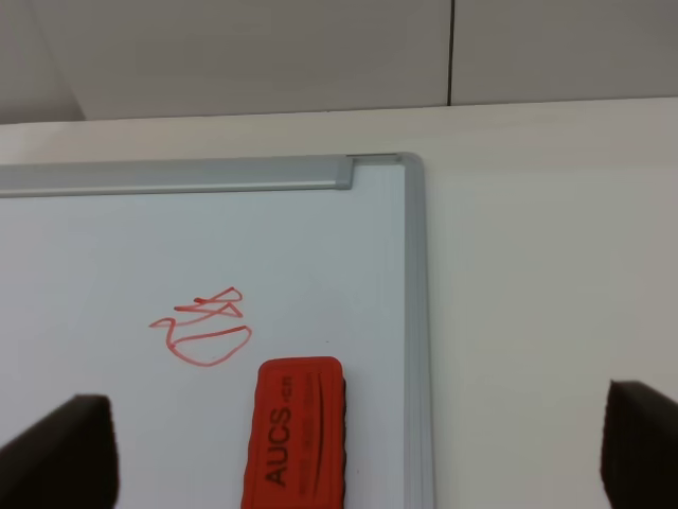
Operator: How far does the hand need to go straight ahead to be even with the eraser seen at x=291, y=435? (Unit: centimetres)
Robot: 21.8 centimetres
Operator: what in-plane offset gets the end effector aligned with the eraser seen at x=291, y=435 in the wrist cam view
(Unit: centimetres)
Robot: left by 3.1 centimetres and down by 17.2 centimetres
